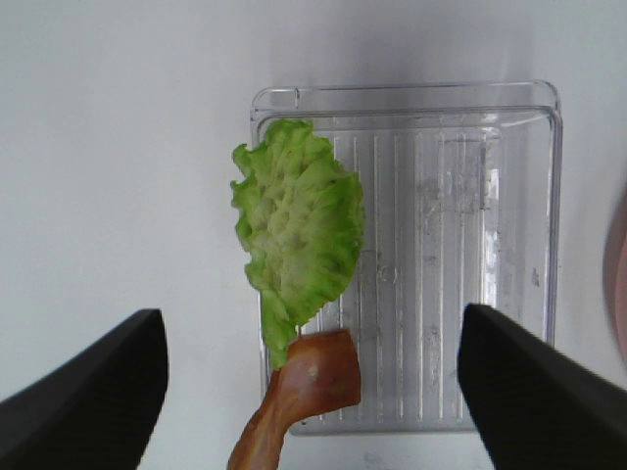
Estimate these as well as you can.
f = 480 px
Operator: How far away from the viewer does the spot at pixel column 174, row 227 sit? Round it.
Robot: 26 cm.
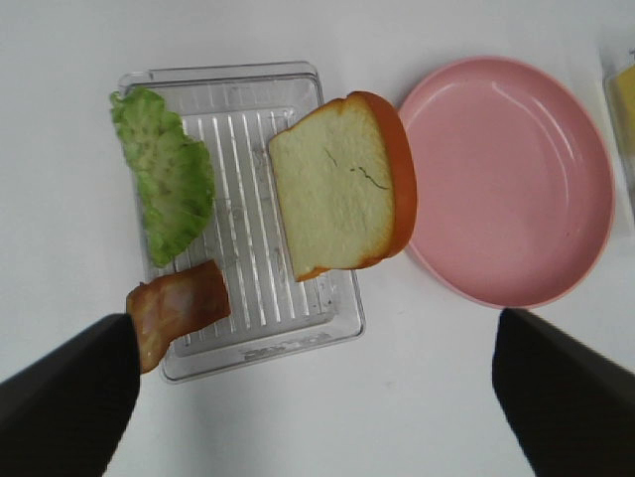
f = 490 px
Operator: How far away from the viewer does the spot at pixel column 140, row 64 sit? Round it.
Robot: 36 cm.
